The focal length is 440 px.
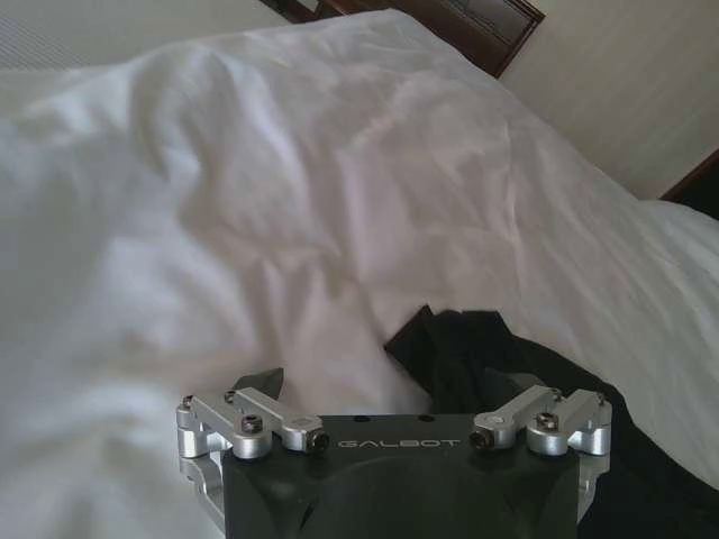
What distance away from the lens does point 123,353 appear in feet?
0.62

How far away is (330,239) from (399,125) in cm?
29.7

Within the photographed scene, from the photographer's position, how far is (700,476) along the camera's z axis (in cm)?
38.9

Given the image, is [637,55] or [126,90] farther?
[637,55]

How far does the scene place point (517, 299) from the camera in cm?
39.2

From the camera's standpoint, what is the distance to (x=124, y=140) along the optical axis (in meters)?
0.26

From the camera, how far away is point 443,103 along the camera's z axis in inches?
29.72

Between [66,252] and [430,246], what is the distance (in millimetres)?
264

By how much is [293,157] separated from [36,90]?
17.3cm

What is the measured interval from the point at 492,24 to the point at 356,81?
2.34m

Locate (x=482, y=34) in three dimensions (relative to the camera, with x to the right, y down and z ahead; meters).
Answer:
(0.691, -1.385, 2.524)

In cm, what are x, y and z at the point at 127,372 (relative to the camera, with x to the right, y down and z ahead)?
(-9.9, 4.1, 18.6)

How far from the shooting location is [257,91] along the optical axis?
1.308ft

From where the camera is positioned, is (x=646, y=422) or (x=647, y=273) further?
(x=647, y=273)

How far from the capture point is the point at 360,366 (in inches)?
9.53

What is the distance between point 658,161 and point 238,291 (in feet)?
12.04

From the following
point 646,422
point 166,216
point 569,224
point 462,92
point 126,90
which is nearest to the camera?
point 166,216

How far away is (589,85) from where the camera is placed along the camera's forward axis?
2.94 metres

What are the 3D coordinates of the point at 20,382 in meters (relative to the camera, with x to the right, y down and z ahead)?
(-0.125, 0.039, 0.162)

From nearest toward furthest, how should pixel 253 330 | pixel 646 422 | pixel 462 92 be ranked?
pixel 253 330, pixel 646 422, pixel 462 92

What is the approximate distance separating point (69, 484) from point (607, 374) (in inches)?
16.56

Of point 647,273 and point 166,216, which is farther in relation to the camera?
point 647,273

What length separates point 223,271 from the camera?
0.792 ft
